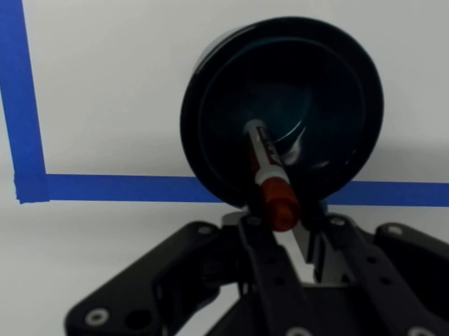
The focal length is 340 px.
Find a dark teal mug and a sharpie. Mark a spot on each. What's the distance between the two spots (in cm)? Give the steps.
Dark teal mug: pixel (374, 107), depth ≈ 17.4 cm
Sharpie: pixel (268, 160), depth ≈ 18.5 cm
Offset across the image ≈ 5.9 cm
Depth offset = 18.5 − 17.4 = 1.1 cm
Straight-line distance = √(offset across the image² + depth offset²) = √(5.9² + 1.1²) = 6.0 cm
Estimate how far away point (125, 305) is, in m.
0.086
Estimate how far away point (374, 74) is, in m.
0.167
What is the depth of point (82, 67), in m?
0.244
